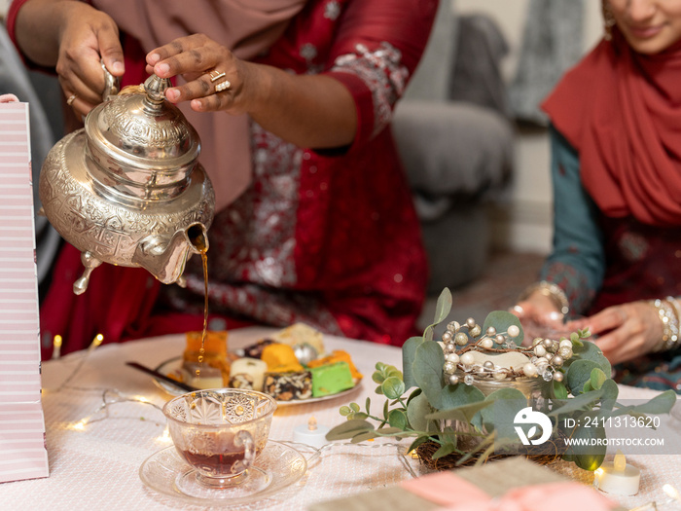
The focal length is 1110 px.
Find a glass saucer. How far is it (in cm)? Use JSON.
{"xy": [254, 488], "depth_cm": 94.0}
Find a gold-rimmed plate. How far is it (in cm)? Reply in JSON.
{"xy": [177, 391], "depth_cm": 114.8}
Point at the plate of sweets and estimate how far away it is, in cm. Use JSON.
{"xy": [265, 366], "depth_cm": 116.5}
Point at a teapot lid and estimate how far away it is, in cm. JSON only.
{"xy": [142, 140], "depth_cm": 97.0}
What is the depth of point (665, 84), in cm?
144.9
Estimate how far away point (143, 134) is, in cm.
97.1
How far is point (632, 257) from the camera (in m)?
1.53
